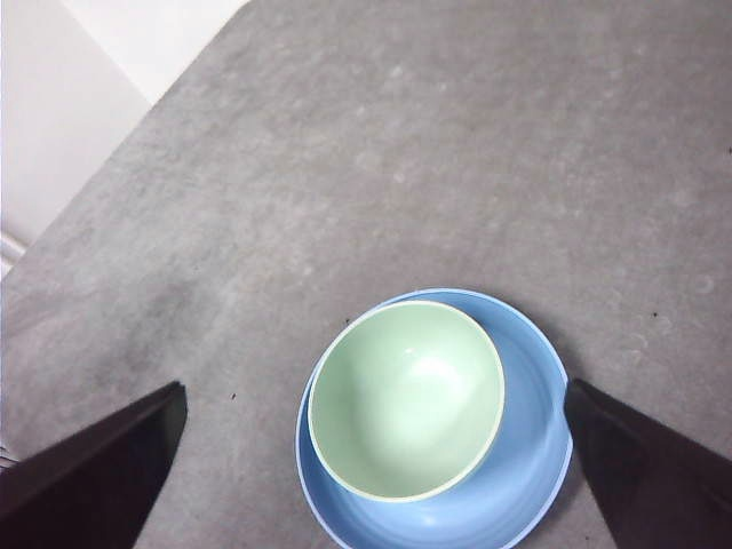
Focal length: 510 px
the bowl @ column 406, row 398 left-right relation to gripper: Right
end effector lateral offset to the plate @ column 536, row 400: Right by 0.111m
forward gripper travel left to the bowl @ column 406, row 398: 0.230m
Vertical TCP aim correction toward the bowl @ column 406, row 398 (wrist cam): Down
